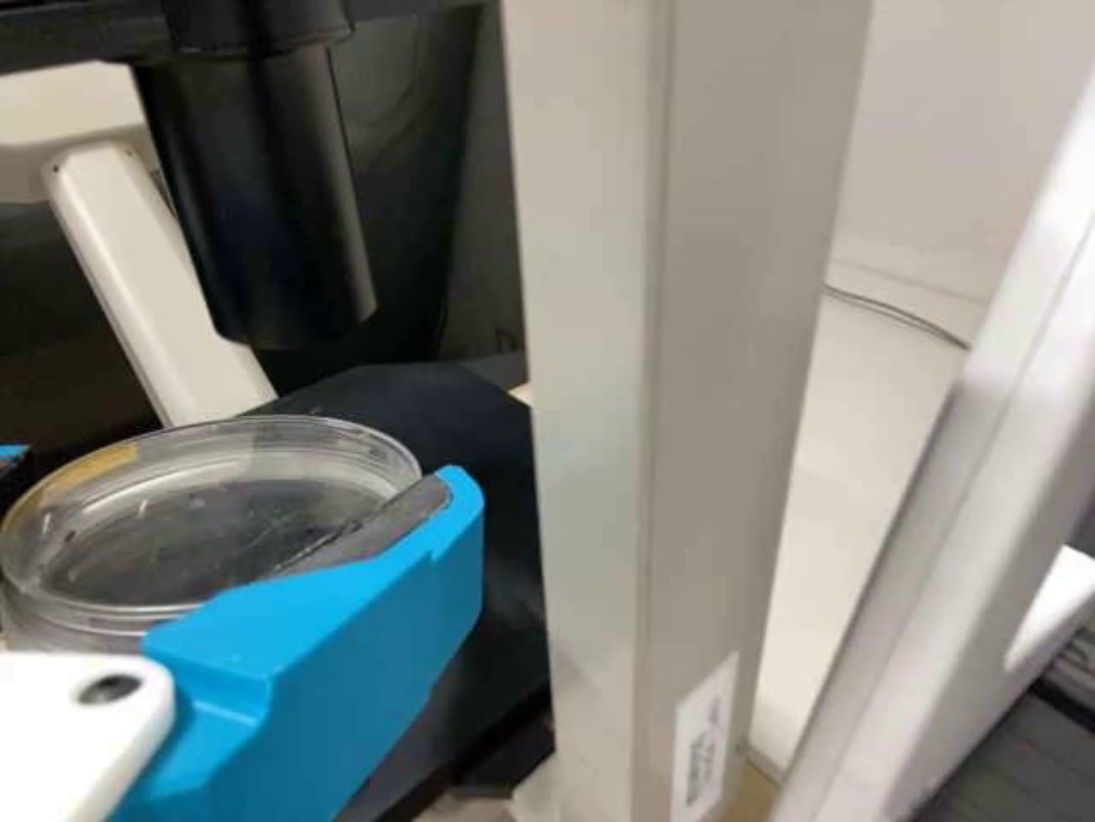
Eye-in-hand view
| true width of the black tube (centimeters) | 3.8 |
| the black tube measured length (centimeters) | 6.2 |
